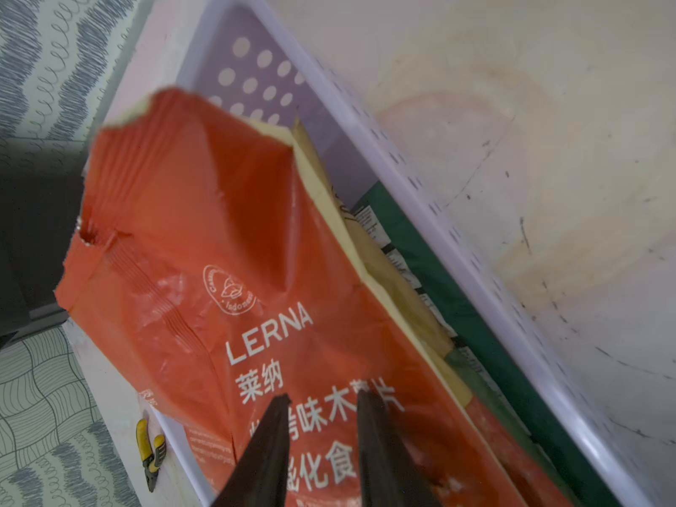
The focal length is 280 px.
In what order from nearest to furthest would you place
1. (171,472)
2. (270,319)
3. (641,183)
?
(270,319)
(641,183)
(171,472)

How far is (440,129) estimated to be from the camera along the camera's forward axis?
0.525 ft

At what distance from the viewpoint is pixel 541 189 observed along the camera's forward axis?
0.146 meters

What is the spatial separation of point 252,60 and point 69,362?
772mm

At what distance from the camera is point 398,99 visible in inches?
6.55

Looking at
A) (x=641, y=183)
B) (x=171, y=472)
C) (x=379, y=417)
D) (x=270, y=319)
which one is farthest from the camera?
(x=171, y=472)

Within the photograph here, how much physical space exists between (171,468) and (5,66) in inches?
20.40

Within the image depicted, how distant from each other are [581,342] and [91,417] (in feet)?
2.713

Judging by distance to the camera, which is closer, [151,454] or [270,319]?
[270,319]

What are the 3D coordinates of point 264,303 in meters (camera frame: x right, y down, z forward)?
(-0.028, 0.017, 0.106)

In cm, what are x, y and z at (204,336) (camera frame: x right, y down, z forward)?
(-6.0, 3.5, 12.4)

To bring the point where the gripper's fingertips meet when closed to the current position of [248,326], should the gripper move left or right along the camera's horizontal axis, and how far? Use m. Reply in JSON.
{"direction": "left", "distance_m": 0.030}

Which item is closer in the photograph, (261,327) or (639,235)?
(261,327)

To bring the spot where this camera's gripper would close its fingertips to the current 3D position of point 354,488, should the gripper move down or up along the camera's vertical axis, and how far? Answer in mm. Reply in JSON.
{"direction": "down", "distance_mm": 22}

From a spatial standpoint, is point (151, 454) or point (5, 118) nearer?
point (5, 118)

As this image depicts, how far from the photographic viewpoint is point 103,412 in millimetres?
535

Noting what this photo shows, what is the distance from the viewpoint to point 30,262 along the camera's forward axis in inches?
11.51

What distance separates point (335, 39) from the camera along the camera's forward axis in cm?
17.5

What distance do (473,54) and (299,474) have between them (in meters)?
0.190

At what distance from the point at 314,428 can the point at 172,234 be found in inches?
3.25

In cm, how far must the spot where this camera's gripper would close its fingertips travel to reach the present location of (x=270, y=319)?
3.5

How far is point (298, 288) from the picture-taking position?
0.332 feet

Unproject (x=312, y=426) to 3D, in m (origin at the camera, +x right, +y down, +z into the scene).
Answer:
(-0.009, 0.057, 0.100)

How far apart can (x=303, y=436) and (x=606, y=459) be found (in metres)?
0.090

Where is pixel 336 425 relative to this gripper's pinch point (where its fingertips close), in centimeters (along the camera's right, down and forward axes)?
(0.5, 0.5, 0.1)

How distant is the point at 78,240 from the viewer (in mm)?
126

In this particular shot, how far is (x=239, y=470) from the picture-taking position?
0.063 meters
